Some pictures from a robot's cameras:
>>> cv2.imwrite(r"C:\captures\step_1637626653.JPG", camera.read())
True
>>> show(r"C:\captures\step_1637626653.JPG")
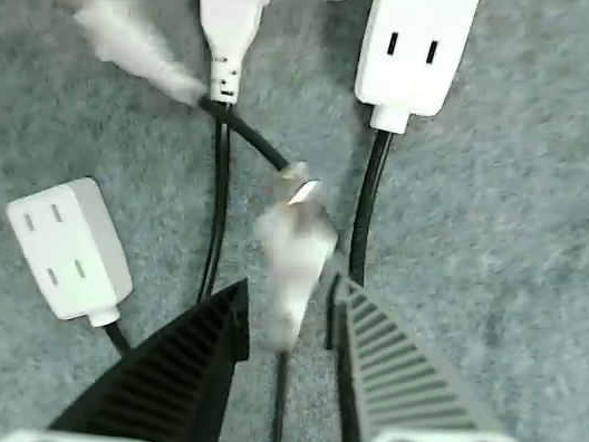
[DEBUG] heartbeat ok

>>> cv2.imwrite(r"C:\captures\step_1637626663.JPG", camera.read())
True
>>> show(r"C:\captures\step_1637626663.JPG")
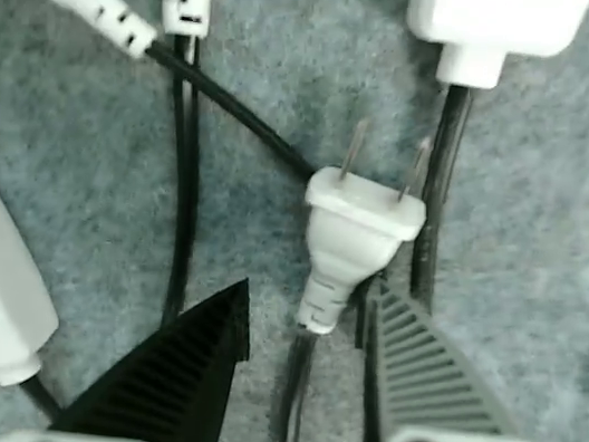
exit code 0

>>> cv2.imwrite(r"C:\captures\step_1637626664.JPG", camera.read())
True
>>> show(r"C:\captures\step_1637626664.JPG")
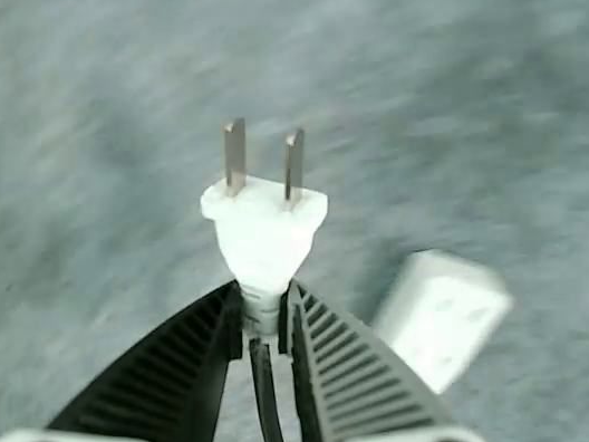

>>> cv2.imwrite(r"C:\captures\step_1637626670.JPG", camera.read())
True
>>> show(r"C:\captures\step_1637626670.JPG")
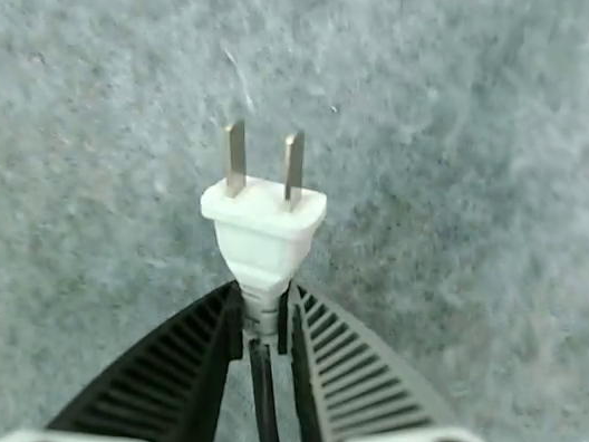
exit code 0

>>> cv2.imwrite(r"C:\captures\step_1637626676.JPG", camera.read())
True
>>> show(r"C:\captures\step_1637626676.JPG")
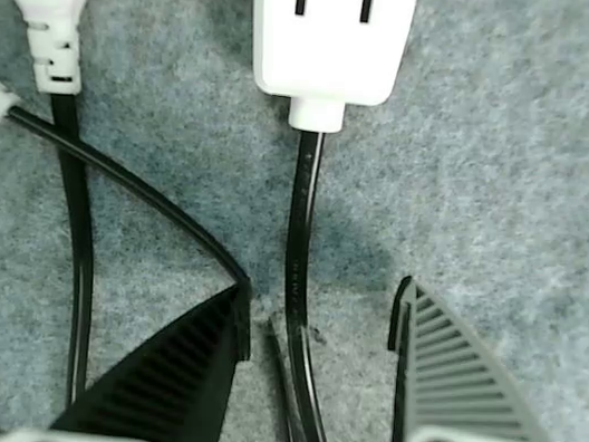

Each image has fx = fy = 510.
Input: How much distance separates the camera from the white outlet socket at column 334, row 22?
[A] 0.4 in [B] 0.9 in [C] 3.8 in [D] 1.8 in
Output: C
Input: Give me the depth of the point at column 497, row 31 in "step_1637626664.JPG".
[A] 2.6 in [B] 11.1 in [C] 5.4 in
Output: C
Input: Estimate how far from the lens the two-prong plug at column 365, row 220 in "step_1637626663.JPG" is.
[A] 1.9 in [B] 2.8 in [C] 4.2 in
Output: C
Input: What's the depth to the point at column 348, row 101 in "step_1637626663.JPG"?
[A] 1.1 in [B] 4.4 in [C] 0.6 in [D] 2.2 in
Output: B
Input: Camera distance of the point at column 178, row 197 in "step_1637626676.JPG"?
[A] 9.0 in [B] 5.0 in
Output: B
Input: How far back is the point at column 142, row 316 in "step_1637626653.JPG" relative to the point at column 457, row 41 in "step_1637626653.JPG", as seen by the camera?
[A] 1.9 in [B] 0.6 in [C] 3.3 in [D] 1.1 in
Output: A
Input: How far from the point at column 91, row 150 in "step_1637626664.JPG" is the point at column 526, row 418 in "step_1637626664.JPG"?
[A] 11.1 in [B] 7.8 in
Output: B
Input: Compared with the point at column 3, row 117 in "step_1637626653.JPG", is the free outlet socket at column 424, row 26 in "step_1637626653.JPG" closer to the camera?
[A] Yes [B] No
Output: A
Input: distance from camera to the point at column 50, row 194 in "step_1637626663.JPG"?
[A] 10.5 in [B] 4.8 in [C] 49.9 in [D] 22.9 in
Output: B
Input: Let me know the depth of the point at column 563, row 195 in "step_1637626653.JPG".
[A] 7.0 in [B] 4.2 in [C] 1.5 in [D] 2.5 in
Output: A
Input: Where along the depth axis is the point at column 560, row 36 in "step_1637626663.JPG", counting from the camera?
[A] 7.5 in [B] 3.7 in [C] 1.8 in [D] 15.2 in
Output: B
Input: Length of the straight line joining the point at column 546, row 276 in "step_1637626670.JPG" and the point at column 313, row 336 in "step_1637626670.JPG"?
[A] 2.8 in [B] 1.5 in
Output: A
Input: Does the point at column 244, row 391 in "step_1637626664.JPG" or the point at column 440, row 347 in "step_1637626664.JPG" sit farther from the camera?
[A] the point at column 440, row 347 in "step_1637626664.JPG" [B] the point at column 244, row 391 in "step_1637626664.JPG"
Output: B
